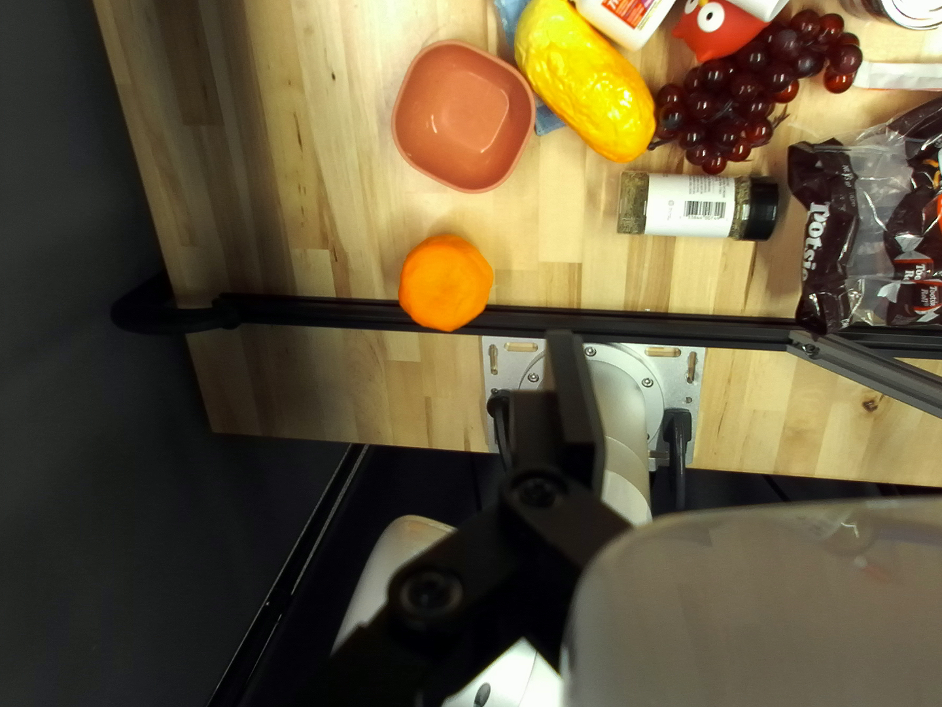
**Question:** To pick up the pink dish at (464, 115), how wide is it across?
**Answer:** around 3.7 in

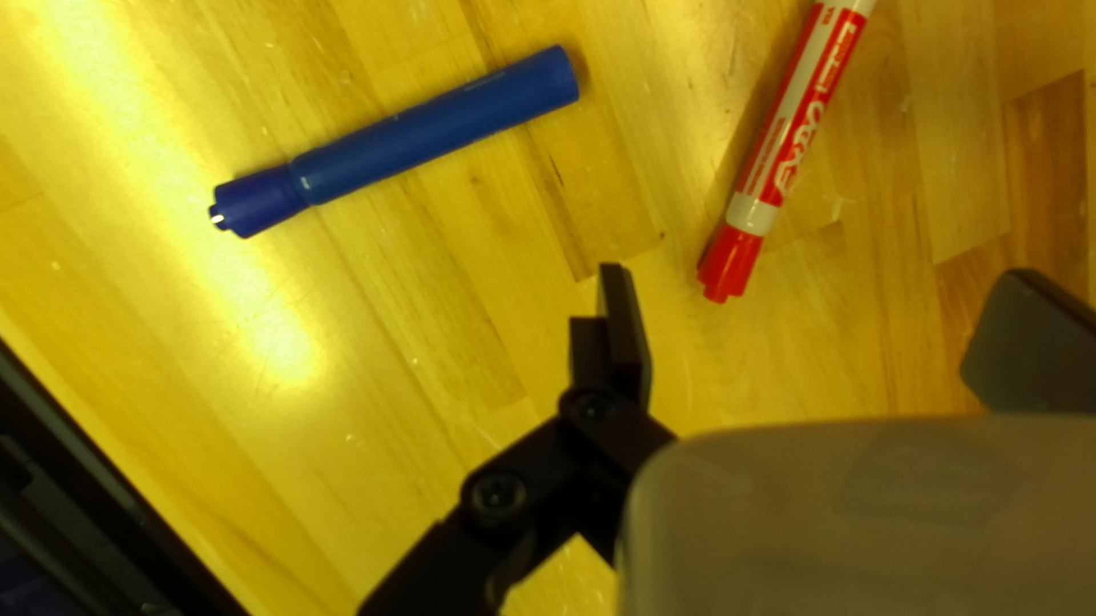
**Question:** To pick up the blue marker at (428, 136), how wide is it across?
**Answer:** around 0.6 in

